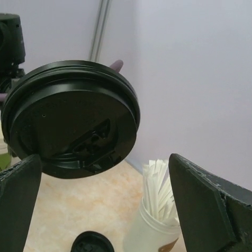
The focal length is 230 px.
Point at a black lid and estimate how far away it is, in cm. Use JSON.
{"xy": [71, 119], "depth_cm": 13.1}
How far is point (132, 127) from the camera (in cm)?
14.3
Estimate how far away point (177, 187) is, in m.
0.131
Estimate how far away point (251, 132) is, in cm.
57.7
